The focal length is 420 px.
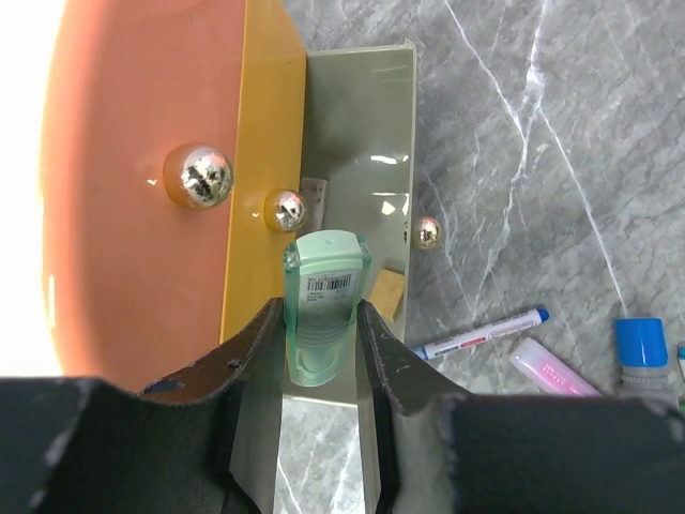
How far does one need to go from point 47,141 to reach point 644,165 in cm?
35.6

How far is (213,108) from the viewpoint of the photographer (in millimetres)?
163

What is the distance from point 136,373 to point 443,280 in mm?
243

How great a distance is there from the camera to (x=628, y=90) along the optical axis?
12.04 inches

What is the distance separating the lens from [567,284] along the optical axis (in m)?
0.308

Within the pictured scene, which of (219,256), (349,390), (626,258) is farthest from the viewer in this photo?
(626,258)

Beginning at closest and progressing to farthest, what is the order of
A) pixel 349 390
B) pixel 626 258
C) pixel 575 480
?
pixel 575 480, pixel 349 390, pixel 626 258

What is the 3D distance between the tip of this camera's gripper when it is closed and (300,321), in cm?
1.2

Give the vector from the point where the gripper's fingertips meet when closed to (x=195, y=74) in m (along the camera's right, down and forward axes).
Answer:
(-0.047, -0.085, 0.001)

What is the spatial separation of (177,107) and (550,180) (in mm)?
275

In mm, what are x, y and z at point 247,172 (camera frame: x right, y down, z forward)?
(-43, -40, 192)

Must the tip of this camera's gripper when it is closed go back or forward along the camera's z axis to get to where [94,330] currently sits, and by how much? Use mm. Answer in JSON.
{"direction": "back", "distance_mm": 32}

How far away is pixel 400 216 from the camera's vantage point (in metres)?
0.337

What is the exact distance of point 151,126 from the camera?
0.433 ft

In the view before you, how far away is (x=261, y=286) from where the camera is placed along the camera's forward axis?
21.4 centimetres

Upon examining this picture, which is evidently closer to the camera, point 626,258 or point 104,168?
point 104,168

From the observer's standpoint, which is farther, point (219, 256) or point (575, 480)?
point (219, 256)

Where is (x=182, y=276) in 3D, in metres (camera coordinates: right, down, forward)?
(-0.058, 0.006, 0.153)

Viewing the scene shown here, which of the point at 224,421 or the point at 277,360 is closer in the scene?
the point at 224,421

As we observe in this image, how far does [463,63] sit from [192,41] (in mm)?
252

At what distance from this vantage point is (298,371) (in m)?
0.167

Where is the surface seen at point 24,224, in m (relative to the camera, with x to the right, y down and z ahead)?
(-0.080, -0.009, 0.104)

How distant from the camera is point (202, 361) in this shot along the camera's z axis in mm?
90

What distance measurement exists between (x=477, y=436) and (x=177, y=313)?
139mm

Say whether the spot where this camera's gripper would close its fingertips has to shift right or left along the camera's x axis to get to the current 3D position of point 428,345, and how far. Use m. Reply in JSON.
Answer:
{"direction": "right", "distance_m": 0.073}

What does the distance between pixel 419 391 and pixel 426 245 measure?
0.676 ft

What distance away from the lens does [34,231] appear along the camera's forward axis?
103 millimetres
